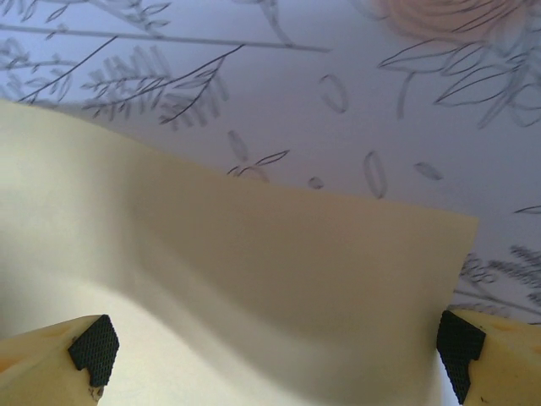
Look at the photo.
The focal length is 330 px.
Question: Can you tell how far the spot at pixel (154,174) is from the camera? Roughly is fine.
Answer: 104 mm

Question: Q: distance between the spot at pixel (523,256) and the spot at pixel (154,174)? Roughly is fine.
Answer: 108 mm

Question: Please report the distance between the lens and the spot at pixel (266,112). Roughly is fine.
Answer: 94 mm

